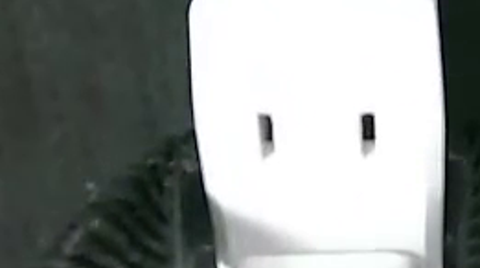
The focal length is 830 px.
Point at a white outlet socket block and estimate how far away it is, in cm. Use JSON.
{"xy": [315, 30], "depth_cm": 9.8}
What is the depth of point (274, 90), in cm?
10.0
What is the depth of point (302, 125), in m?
0.10
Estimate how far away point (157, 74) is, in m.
0.12
